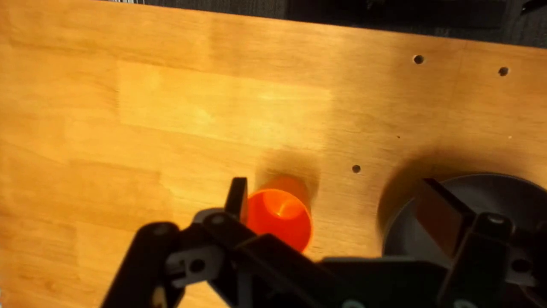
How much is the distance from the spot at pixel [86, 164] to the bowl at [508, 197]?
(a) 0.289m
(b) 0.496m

b

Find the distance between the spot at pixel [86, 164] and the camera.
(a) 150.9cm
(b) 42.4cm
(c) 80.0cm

b

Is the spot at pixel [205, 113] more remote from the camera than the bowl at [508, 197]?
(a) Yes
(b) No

a

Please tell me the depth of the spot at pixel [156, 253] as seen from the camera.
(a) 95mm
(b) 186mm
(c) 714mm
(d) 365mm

a

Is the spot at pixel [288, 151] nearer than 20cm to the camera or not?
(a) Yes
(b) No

b

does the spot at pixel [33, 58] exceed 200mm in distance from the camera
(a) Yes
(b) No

a

